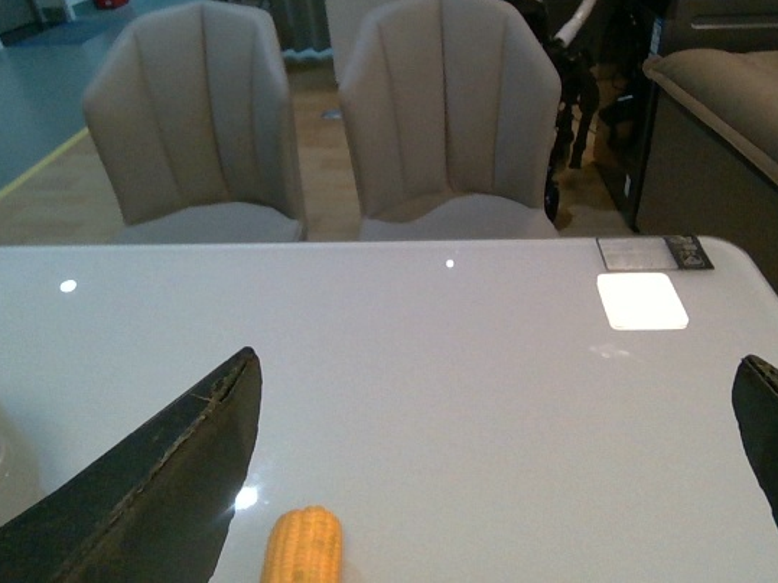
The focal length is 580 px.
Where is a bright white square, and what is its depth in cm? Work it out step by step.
Location: (640, 300)
Edges: (602, 301), (680, 301)
Apparent span = 680 - 602 = 78 px
True span ≈ 9.2 cm
Distance from the camera = focal length × true span / apparent span = 580 × 9.2 / 78 = 68.4 cm
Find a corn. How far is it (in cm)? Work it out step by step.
Location: (306, 538)
Edges: (267, 544), (341, 544)
Apparent span = 341 - 267 = 74 px
True span ≈ 4.8 cm
Distance from the camera = focal length × true span / apparent span = 580 × 4.8 / 74 = 37.6 cm
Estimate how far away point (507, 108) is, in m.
1.132
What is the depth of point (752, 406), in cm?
9.5
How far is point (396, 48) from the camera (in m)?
1.091
